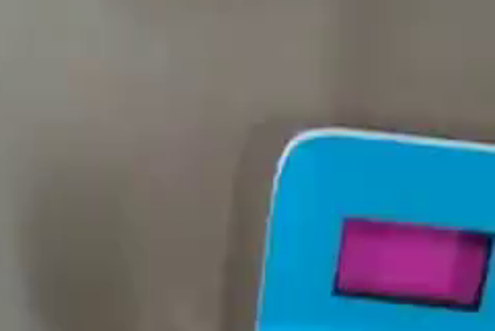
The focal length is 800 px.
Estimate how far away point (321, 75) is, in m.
0.130
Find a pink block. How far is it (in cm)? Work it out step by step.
Pixel: (417, 264)
Opposite edges: (339, 255), (486, 271)
Span in the image = √((486 − 339)² + (271 − 255)²) = 148 px
Real span ≈ 2.5 cm
Depth = focal length × real span ÷ span in the image = 800 × 2.5 ÷ 148 = 13.5 cm
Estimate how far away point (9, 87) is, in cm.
13.5
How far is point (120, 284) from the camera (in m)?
0.145
